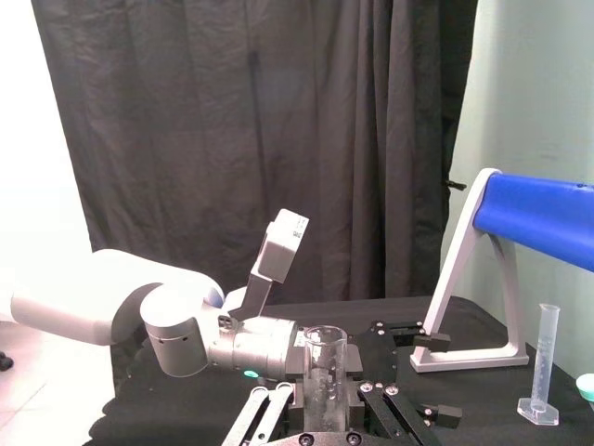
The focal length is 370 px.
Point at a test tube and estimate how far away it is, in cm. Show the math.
Position in the image: (324, 370)
Endpoints: (303, 379), (345, 378)
Apparent span = √((345 - 303)² + (379 - 378)²) = 42 px
True span ≈ 1.7 cm
Distance = focal length · true span / apparent span = 370 · 1.7 / 42 = 15.0 cm
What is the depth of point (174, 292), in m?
0.359
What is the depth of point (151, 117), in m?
1.199
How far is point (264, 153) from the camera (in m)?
1.166
